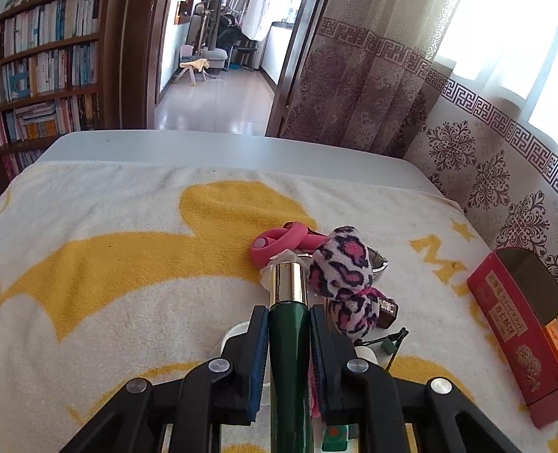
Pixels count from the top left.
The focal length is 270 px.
Roughly how far is the spot at pixel [204, 68] from the spot at pixel [492, 357] in the actual scene?
A: 184.2 cm
B: 764.5 cm
C: 375.3 cm
C

Roughly how far is the spot at pixel [296, 94] from the spot at pixel [193, 60] in the actual scene?
A: 297.7 cm
B: 163.8 cm
A

Roughly how far is the spot at pixel [328, 69] from the spot at pixel [298, 201] in the actual scene?
A: 8.5 cm
B: 18.0 cm
C: 38.1 cm
D: 4.0 cm
C

camera to the spot at pixel [204, 68] distance pls
A: 461.5 cm
B: 300.7 cm
B

